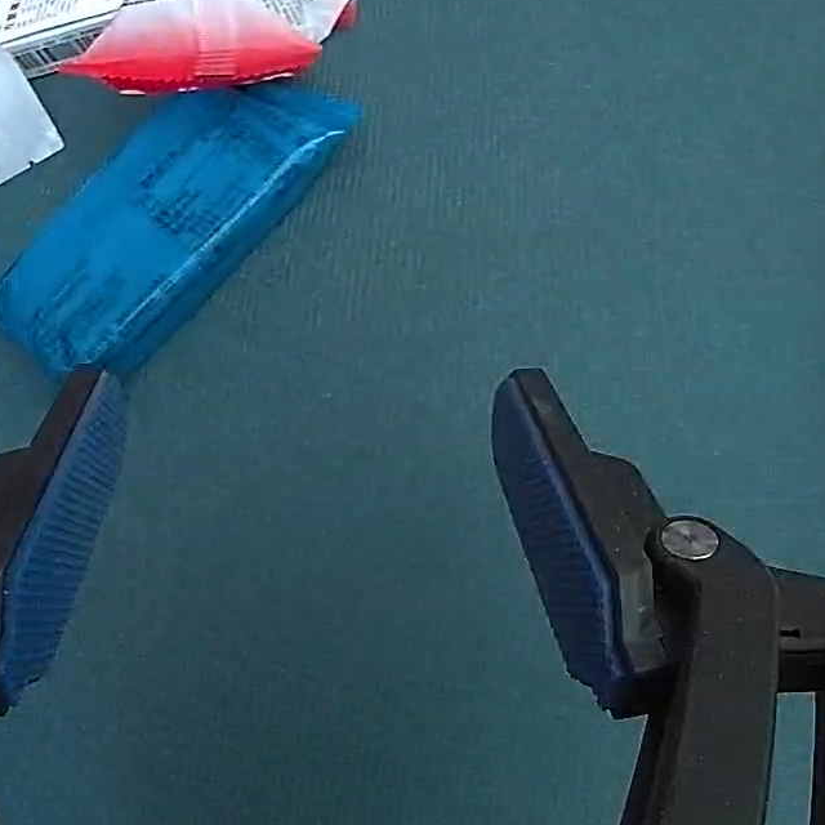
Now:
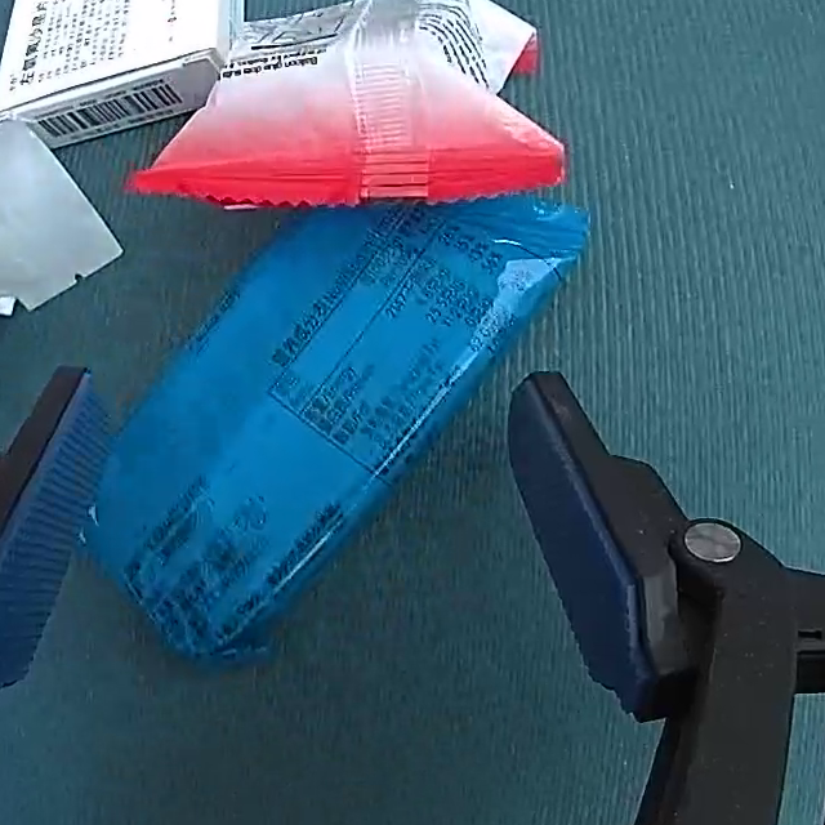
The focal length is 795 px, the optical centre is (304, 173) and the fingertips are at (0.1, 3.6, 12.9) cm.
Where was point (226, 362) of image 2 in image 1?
[110, 188]
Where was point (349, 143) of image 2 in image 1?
[192, 47]
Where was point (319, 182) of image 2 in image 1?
[171, 71]
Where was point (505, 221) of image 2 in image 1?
[297, 104]
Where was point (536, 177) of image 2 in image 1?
[299, 64]
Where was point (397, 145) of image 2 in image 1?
[219, 47]
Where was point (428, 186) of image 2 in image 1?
[235, 72]
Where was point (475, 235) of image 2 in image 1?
[275, 112]
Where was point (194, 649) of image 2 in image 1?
[65, 369]
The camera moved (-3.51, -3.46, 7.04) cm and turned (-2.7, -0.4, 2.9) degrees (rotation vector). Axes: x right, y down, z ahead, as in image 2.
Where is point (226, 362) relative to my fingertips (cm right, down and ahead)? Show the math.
Match in image 1: (110, 188)
Lens distortion: small
Without the rotation = (110, 188) rotated by (2.7, 0.4, -2.9) degrees = (116, 160)
Shift in y = 160 - 362 = -202 px
Pixels from centre = 160 - 173 = -13 px
Depth = (focal length · move down - pixels from centre · move ahead) / shift = (795 · (-3.46) - (-13) · 7.04) / (-202) = (-2750.7 - (-91.52)) / (-202) = -2659.18 / (-202) = 13.2 cm
Right of the camera = (x - centre x) · depth / focal length = (226 - 304) · 13.2 / 795 = -1.3 cm
Down from the camera = (y - centre y) · depth / focal length = (362 - 173) · 13.2 / 795 = 3.1 cm
From the fingertips = (right, down, depth) - fingertips = (-1.3, 3.1, 13.2) - (0.1, 3.6, 12.9) = (-1.4, -0.5, 0.3) cm
Between the fingers? yes
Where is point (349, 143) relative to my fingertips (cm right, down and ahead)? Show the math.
Match in image 1: (192, 47)
Lens distortion: small
Without the rotation = (192, 47) rotated by (2.7, 0.4, -2.9) degrees = (190, 14)
Shift in x = 190 - 349 = -159 px
Pixels from centre = 190 - 304 = -114 px
Depth = (focal length · move right - pixels from centre · move ahead) / shift = (795 · (-3.51) - (-114) · 7.04) / (-159) = (-2790.45 - (-802.56)) / (-159) = -1987.89 / (-159) = 12.5 cm
Right of the camera = (x - centre x) · depth / focal length = (349 - 304) · 12.5 / 795 = 0.7 cm
Down from the camera = (y - centre y) · depth / focal length = (143 - 173) · 12.5 / 795 = -0.5 cm
From the fingertips = (right, down, depth) - fingertips = (0.7, -0.5, 12.5) - (0.1, 3.6, 12.9) = (0.6, -4.1, -0.4) cm
Between the fingers? no
